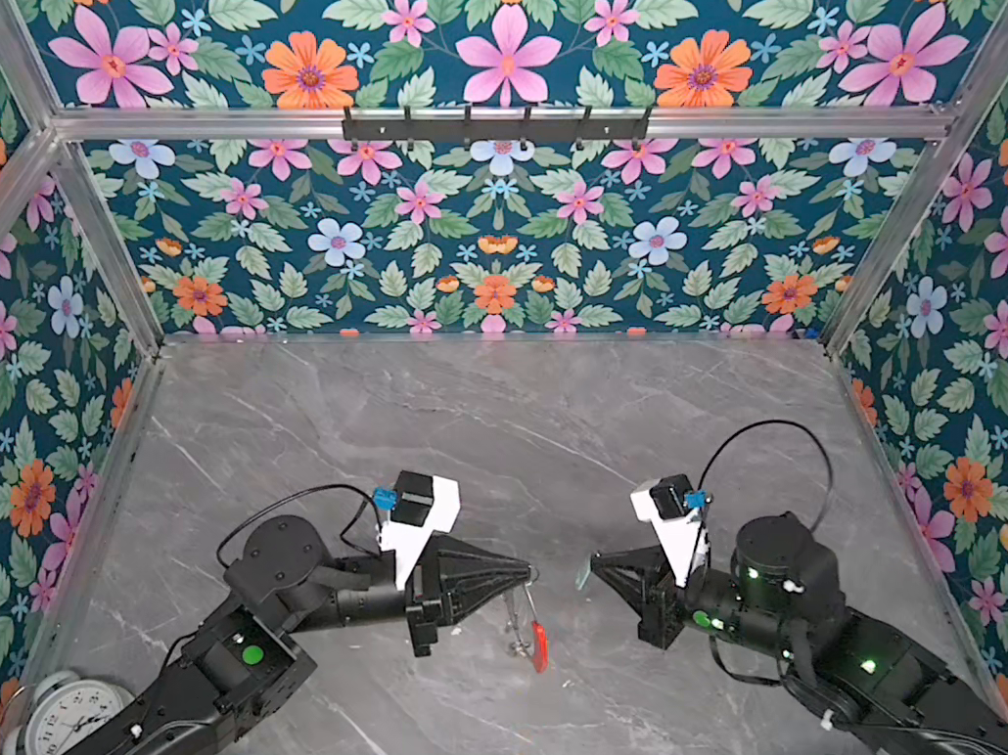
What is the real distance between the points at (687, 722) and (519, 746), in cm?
20.1
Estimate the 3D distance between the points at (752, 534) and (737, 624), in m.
0.088
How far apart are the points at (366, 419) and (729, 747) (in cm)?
66.2
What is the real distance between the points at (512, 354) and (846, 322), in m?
0.567
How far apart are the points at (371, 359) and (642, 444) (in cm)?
46.3
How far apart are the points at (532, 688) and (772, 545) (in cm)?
41.8
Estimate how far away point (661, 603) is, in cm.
62.1
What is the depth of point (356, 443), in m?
1.094
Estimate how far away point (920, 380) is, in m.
1.056
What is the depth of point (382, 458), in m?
1.081
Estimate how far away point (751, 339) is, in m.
1.256
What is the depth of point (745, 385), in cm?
117.0
